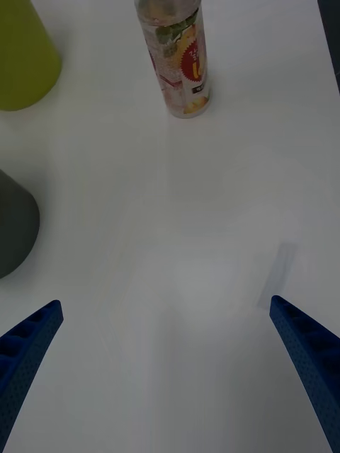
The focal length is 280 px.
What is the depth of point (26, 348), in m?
0.118
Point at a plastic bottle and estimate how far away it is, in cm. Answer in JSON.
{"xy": [178, 60], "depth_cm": 30.3}
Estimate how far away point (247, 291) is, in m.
0.312
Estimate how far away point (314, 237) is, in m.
0.314
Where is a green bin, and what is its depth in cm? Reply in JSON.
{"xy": [24, 60], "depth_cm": 41.6}
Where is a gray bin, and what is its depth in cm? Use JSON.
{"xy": [14, 227], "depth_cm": 34.5}
